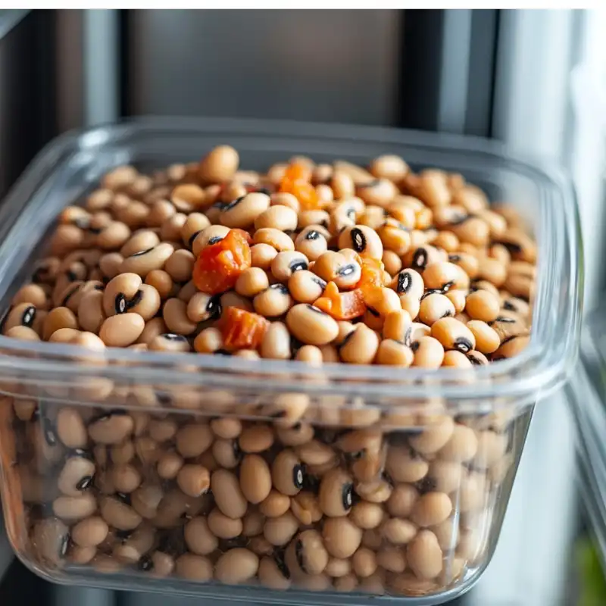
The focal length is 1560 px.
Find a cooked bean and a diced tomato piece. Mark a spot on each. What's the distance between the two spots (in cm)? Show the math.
Cooked bean: pixel (236, 566), depth ≈ 31.3 cm
Diced tomato piece: pixel (222, 263), depth ≈ 31.9 cm
Difference across the image ≈ 6.1 cm
Depth difference = 31.9 − 31.3 = 0.6 cm
Total distance = √(difference across the image² + depth difference²) = √(6.1² + 0.6²) = 6.1 cm
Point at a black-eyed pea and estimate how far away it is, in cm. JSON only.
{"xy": [148, 260], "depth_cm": 33.2}
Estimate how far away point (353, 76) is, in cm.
43.4
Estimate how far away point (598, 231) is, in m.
0.44
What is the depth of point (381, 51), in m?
0.43
